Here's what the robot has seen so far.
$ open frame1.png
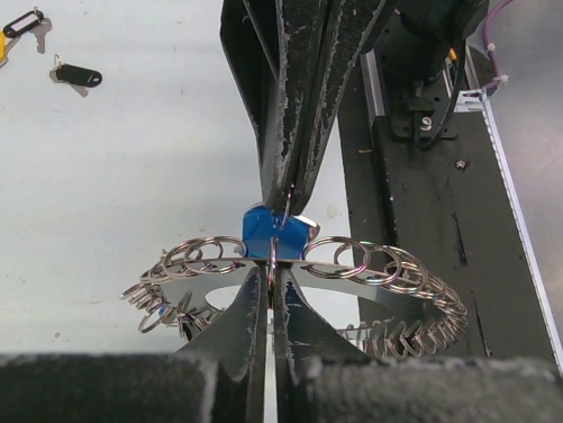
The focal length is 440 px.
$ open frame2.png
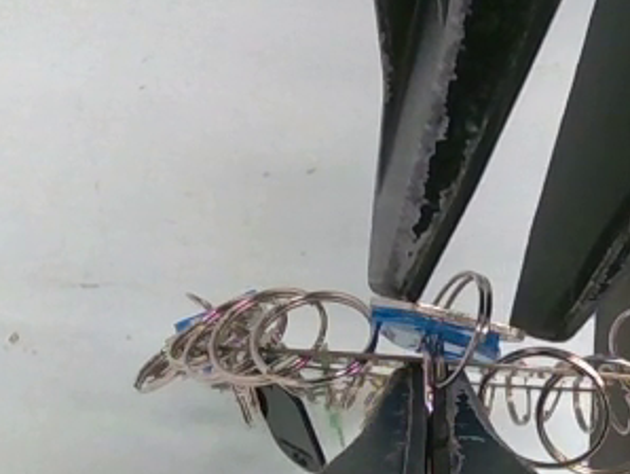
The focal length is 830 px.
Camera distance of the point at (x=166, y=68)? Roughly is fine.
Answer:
0.41 m
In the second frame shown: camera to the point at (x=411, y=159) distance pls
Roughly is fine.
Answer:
0.11 m
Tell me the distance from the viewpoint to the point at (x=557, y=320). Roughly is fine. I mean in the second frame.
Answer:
0.12 m
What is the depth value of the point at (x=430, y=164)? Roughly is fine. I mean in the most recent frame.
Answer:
0.11 m
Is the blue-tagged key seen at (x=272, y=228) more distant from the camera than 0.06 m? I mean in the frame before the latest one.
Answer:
yes
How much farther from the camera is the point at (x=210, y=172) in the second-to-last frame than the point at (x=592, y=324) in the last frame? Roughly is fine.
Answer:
0.06 m
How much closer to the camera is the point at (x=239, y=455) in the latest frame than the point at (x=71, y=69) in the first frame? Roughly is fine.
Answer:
0.12 m
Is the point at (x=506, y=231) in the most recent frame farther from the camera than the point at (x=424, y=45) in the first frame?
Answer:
no
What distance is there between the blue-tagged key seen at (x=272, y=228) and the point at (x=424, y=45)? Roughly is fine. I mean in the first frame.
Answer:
0.37 m
